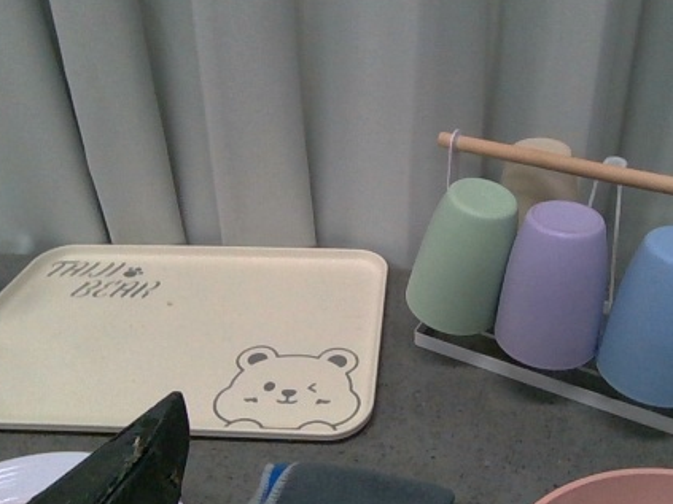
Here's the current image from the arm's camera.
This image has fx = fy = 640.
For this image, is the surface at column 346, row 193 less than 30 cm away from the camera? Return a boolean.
false

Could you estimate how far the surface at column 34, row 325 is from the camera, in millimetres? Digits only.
626

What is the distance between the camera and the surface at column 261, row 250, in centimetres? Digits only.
70.6

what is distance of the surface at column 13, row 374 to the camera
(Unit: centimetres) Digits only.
56.2

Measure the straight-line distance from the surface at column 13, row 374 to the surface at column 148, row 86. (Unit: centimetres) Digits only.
29.1

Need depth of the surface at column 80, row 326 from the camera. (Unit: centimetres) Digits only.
61.8

